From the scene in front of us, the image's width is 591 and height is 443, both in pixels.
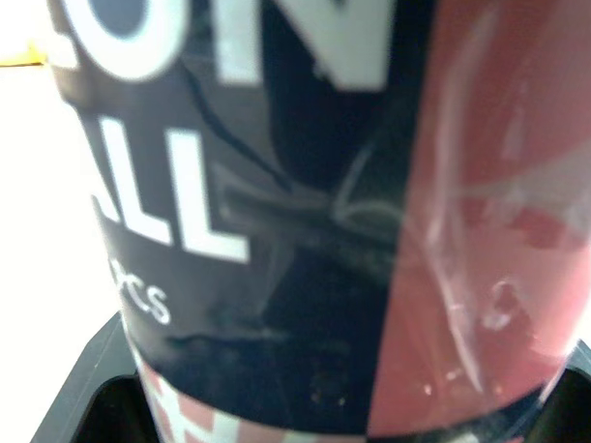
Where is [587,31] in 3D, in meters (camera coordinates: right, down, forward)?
(0.026, -0.017, 0.033)

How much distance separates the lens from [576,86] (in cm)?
3.5

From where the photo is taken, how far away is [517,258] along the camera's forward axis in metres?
0.044

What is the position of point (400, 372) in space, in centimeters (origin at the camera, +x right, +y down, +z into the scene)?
(1.3, 1.9, 4.7)

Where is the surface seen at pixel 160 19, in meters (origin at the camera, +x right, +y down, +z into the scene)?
(-0.012, -0.017, 0.032)

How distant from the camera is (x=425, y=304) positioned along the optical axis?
0.042 meters

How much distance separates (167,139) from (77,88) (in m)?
0.012

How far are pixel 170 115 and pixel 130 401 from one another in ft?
0.170

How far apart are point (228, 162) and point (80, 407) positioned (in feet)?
0.155

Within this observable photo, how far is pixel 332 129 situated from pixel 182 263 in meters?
0.023

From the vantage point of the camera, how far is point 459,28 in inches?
1.19

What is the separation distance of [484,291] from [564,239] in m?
0.012

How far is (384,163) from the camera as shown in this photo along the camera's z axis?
0.035 metres

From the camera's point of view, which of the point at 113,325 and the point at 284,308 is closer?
the point at 284,308

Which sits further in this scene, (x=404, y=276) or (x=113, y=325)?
(x=113, y=325)

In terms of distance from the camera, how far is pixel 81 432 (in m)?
0.055

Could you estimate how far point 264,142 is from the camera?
3.4cm

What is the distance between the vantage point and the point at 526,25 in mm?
31

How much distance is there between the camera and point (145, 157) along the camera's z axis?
39 millimetres
